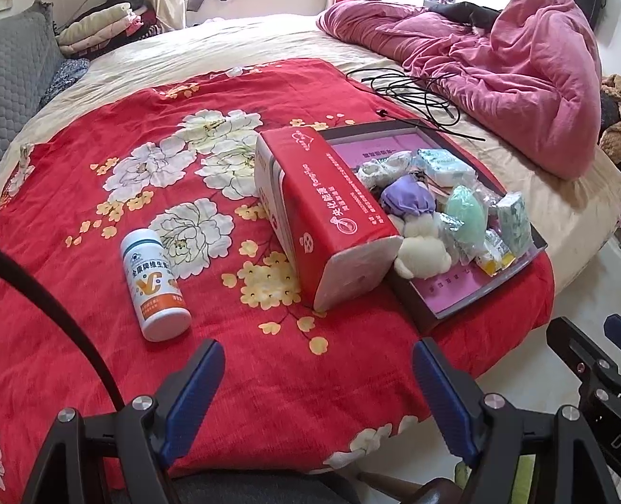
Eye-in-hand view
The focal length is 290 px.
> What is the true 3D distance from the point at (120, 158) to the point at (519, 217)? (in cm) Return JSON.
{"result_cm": 61.4}
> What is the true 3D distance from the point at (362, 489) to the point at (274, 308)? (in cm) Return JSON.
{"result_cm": 57.0}
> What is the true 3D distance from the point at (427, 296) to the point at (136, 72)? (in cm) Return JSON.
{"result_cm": 108.8}
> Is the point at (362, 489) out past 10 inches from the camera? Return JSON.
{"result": true}
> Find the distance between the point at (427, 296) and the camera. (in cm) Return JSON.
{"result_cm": 27.7}
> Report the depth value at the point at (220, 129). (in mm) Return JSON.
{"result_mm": 456}
